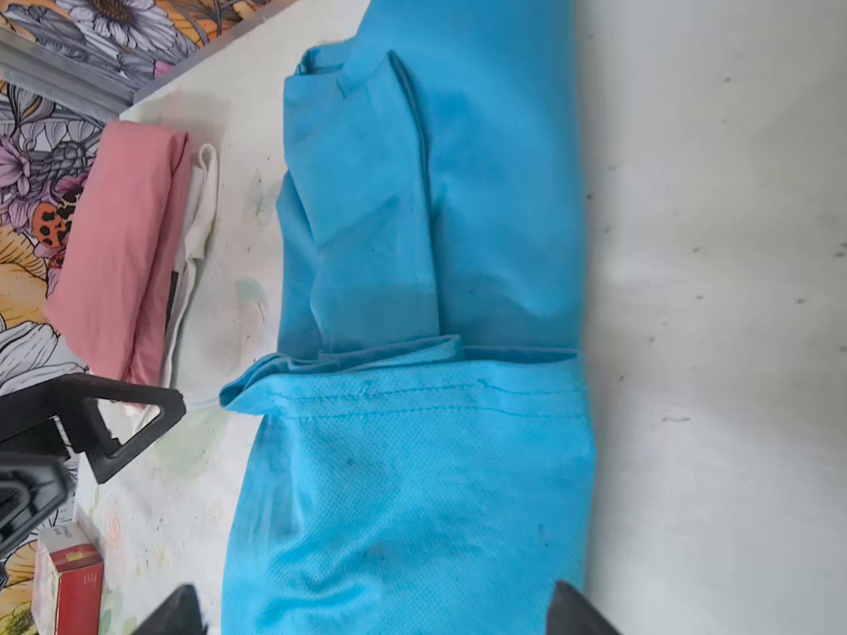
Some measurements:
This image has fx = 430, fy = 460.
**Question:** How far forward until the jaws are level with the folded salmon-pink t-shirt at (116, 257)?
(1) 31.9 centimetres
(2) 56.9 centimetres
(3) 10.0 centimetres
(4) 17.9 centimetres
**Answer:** (1) 31.9 centimetres

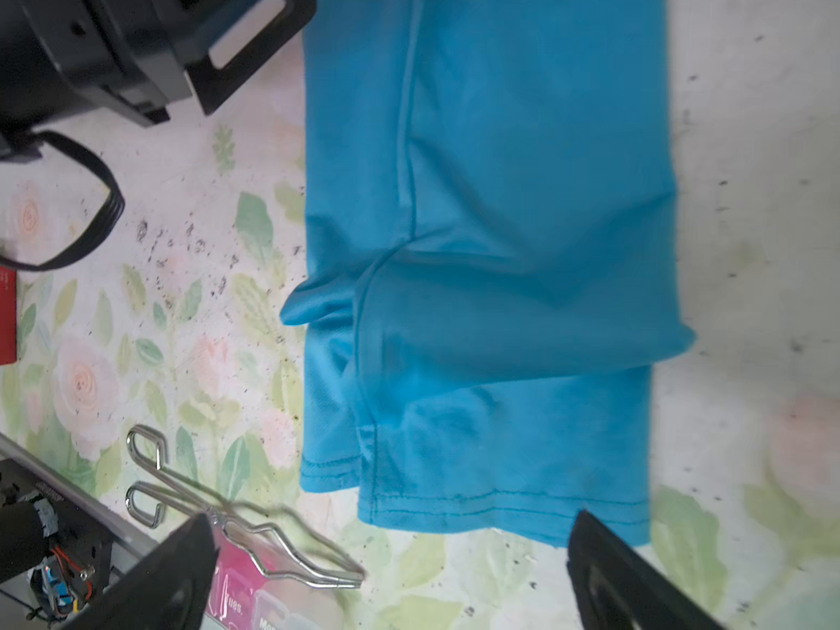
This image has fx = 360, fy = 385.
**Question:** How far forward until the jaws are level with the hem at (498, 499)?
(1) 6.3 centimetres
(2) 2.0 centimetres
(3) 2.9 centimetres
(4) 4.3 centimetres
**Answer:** (1) 6.3 centimetres

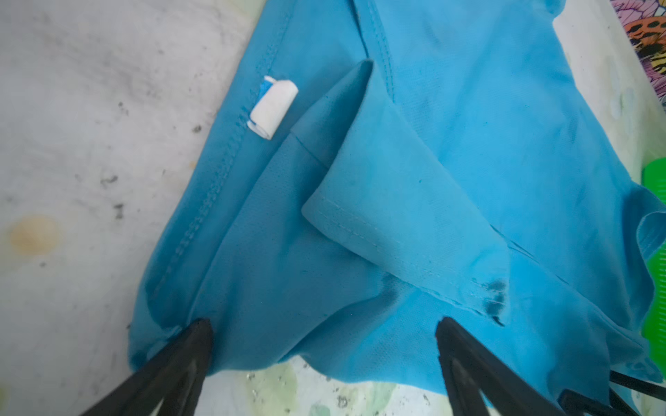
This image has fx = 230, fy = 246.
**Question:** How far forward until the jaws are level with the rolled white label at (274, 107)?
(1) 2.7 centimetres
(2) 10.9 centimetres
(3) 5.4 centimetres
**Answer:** (3) 5.4 centimetres

